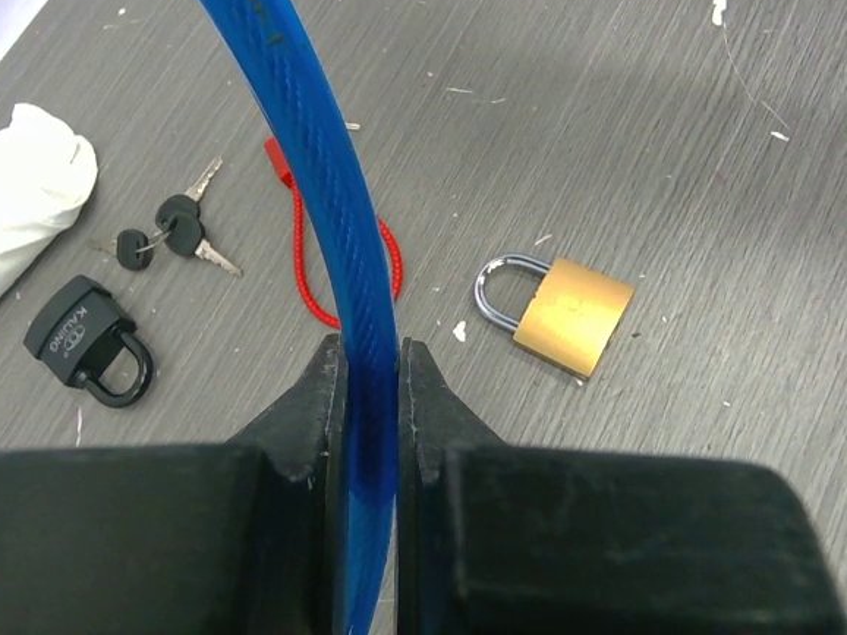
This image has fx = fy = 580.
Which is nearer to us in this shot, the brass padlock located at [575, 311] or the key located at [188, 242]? The brass padlock.
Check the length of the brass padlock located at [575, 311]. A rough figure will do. Around 7 cm.
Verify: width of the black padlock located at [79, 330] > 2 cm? Yes.
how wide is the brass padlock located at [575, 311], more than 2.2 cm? Yes.
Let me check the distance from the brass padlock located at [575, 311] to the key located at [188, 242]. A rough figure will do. Around 24 cm.
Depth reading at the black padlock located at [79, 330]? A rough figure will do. Around 34 cm.
